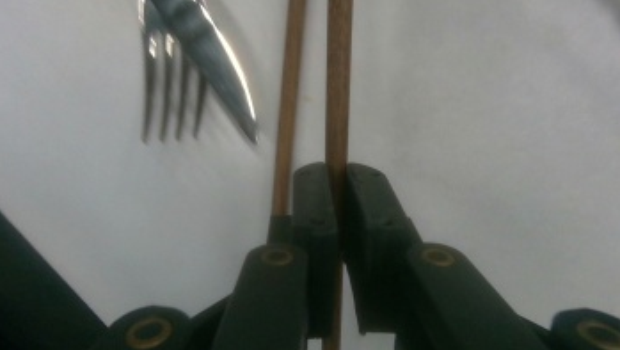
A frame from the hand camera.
Operator: Estimate how far the fork at x=169, y=87 lies from the knife at x=192, y=15 in the physical scene. No need to be exact.
Robot: 27 mm
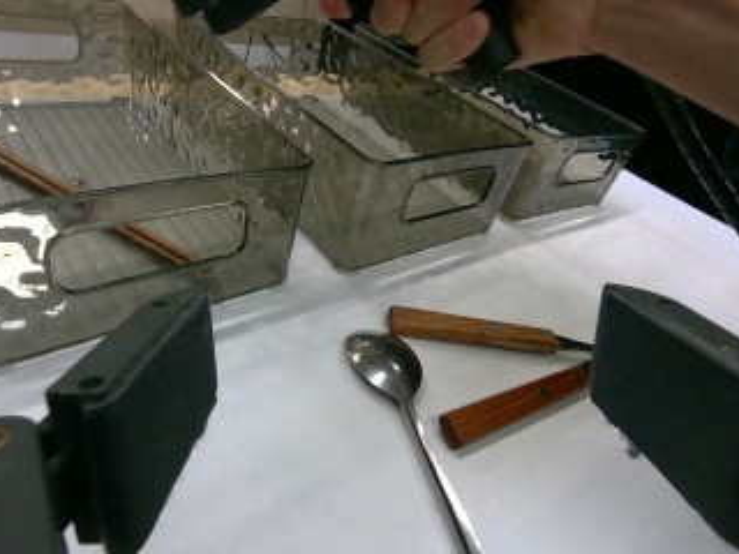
Operator: Estimate how far the metal spoon at x=396, y=375 lies from the spot at x=88, y=100 in the physical scene. No need to be exact.
Robot: 339 mm
